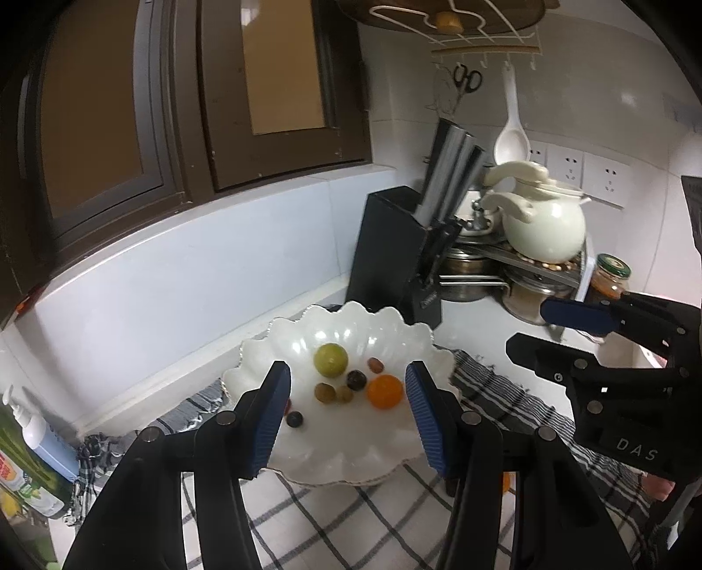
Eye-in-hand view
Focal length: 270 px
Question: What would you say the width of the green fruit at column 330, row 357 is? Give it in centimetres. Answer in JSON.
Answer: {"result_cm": 4.6}

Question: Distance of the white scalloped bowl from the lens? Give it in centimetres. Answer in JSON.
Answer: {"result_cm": 28.4}

